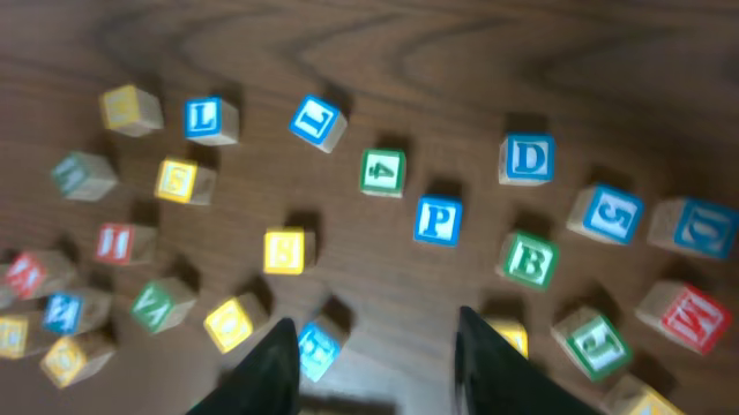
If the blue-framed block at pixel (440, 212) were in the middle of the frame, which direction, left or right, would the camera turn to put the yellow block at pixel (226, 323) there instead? left
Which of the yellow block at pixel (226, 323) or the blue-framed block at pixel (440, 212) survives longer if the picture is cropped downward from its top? the yellow block
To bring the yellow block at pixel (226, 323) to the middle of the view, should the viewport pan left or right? left
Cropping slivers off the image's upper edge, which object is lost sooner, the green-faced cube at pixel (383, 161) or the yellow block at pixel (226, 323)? the green-faced cube
